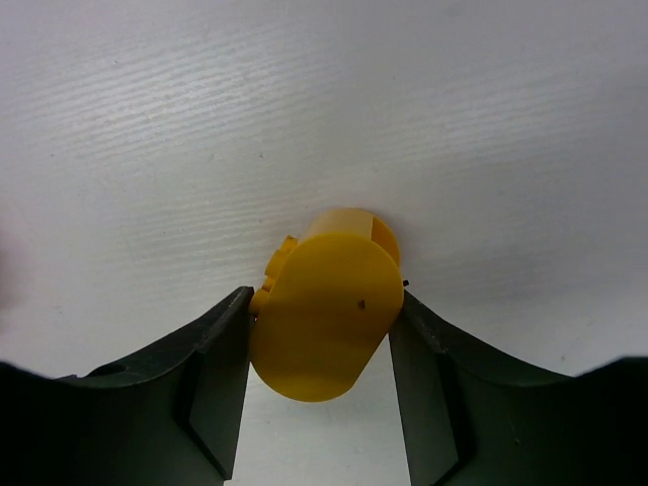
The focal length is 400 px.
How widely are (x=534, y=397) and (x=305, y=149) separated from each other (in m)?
0.119

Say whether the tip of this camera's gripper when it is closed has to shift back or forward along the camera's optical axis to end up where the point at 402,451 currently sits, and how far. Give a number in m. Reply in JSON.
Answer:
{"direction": "forward", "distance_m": 0.026}

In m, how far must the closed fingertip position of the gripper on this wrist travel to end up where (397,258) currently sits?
0.032

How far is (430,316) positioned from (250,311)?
0.190 ft

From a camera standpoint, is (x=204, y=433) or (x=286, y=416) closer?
(x=204, y=433)

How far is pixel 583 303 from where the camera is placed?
0.156 m

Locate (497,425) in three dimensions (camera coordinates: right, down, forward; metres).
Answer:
(0.024, 0.025, 0.054)

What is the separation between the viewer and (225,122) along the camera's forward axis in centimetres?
14.7

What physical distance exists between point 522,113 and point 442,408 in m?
0.111

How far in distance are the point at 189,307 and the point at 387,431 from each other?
101mm

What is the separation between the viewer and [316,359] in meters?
0.128

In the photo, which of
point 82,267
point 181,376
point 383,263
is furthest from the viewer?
point 82,267

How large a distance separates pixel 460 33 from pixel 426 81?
0.74 inches

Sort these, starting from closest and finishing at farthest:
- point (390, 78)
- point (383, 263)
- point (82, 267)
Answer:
point (383, 263), point (390, 78), point (82, 267)

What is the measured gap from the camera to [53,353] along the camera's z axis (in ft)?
0.570

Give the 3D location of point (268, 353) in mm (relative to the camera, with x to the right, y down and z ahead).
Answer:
(-17, 36, 129)

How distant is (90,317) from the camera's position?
169 millimetres

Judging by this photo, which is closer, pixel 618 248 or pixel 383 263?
pixel 383 263

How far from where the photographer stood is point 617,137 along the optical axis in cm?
14.1

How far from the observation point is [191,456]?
0.081 meters

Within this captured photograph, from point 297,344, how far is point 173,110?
0.316 ft

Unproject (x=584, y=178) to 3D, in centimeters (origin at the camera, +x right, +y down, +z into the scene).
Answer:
(9.7, -2.3, 14.5)

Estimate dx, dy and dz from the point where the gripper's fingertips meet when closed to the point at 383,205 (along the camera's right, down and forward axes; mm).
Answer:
(24, -35, 2)

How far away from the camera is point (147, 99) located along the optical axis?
0.482ft

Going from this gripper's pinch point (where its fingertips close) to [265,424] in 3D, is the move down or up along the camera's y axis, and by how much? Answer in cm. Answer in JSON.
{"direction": "down", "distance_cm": 6.0}

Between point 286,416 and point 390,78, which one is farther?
point 286,416

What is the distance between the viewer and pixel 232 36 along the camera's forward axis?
140 mm
